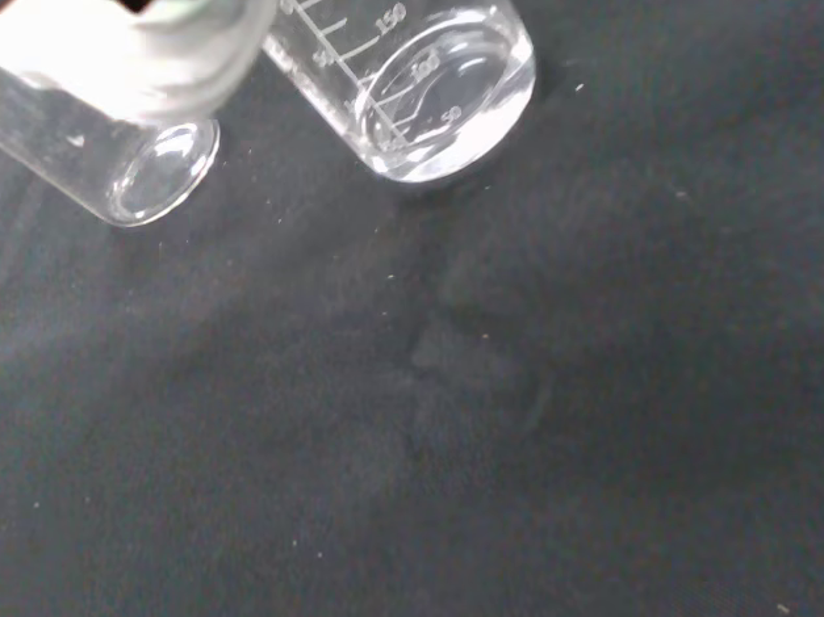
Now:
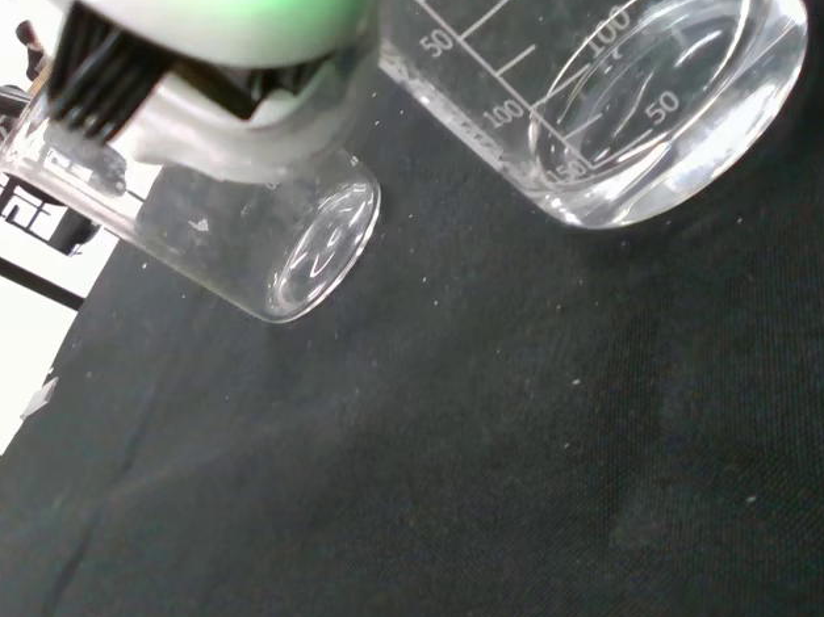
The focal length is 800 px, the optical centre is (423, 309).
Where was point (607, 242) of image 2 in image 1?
[409, 191]
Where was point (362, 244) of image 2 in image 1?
[205, 169]
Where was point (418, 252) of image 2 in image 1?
[260, 181]
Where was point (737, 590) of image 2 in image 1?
[477, 379]
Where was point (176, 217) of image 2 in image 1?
[56, 133]
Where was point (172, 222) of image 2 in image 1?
[51, 137]
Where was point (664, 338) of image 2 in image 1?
[443, 252]
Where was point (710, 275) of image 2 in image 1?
[471, 217]
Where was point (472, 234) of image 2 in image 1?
[307, 172]
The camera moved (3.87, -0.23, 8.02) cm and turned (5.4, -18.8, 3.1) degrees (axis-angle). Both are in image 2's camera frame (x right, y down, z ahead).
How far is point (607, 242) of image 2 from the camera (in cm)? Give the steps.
In image 1: (409, 191)
Lens distortion: small
With the camera's turn undone = (409, 191) rotated by (-5.4, 18.8, -3.1) degrees = (674, 258)
Shift in x = 674 - 607 = 67 px
Pixels from centre = 674 - 423 = 251 px
Depth = (focal length · move right - pixels from centre · move ahead) / shift = (800 · 3.87 - 251 · 8.02) / 67 = (3096 - 2013.02) / 67 = 1082.98 / 67 = 16.2 cm
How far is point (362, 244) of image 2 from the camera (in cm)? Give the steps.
In image 1: (205, 169)
Lens distortion: small
With the camera's turn undone = (205, 169) rotated by (-5.4, 18.8, -3.1) degrees = (469, 254)
Shift in x = 469 - 362 = 107 px
Pixels from centre = 469 - 423 = 46 px
Depth = (focal length · move right - pixels from centre · move ahead) / shift = (800 · 3.87 - 46 · 8.02) / 107 = (3096 - 368.92) / 107 = 2727.08 / 107 = 25.5 cm
